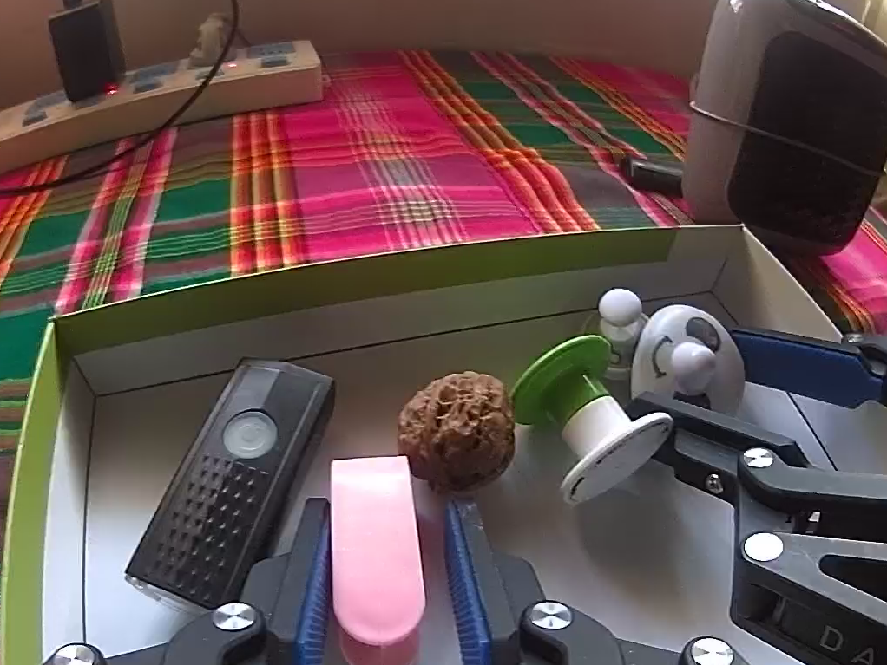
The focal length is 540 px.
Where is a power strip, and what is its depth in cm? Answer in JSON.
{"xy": [147, 107], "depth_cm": 27.2}
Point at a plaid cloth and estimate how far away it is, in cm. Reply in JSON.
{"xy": [373, 178], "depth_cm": 23.4}
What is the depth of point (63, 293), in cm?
18.5
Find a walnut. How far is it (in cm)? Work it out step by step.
Location: (457, 429)
Opposite edges: (397, 433), (515, 433)
Span in the image = 515 - 397 = 118 px
True span ≈ 2.8 cm
Distance = focal length * true span / span in the image = 540 * 2.8 / 118 = 12.8 cm
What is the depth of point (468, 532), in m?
0.101
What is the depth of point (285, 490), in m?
0.112
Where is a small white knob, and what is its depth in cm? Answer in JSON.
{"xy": [620, 312], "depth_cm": 14.7}
